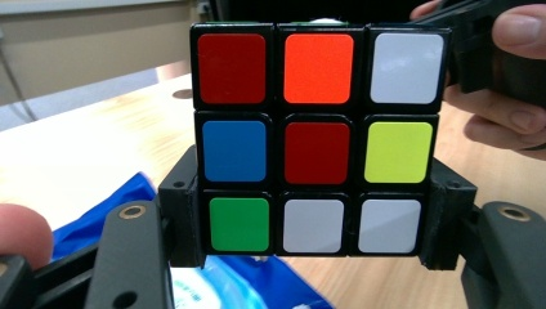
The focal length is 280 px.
true width of the colour cube located at (317, 94): 0.06 m
measured depth of the colour cube located at (317, 94): 0.07 m
